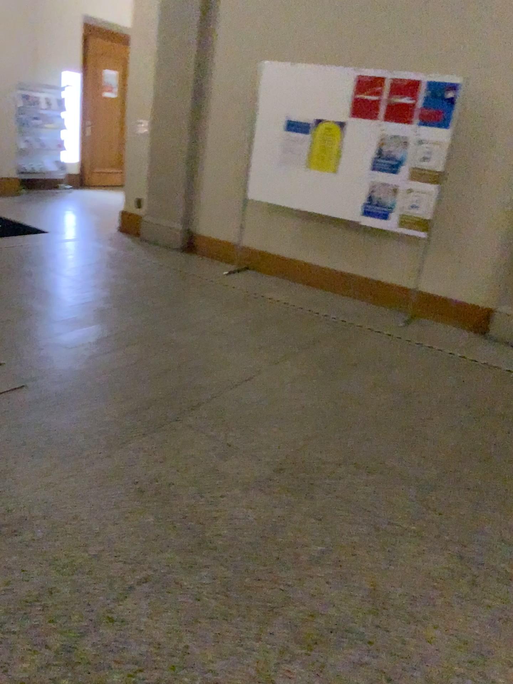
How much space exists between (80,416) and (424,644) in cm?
178

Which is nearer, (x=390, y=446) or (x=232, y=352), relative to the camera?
(x=390, y=446)

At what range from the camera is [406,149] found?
460cm

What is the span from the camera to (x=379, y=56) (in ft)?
15.7

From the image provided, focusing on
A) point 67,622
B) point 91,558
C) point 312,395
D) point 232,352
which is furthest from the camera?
point 232,352

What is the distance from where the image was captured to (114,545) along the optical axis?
76.6 inches

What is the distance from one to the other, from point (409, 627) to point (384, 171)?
3.75 m

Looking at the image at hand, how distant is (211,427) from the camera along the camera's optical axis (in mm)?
2807

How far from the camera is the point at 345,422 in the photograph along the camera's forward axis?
3.05 m

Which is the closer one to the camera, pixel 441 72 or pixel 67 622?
pixel 67 622

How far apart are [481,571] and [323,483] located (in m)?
0.70

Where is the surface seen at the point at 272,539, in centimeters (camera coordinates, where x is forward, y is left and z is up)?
(208, -6, -75)

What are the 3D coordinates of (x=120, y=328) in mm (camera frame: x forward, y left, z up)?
(3926, 939, 41)

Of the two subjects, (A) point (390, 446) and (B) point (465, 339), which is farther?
(B) point (465, 339)

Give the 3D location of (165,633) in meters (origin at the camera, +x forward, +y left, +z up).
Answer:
(1.65, 0.26, -0.87)

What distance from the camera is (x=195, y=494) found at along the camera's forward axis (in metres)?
2.28

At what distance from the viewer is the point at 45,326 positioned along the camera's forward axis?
3777mm

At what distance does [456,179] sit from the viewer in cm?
470

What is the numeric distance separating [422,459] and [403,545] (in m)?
0.70

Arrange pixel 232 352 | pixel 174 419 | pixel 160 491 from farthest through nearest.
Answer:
pixel 232 352 → pixel 174 419 → pixel 160 491

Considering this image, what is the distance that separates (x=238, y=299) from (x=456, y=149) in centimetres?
220

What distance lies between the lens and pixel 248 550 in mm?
2006

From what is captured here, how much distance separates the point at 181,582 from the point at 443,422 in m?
1.92
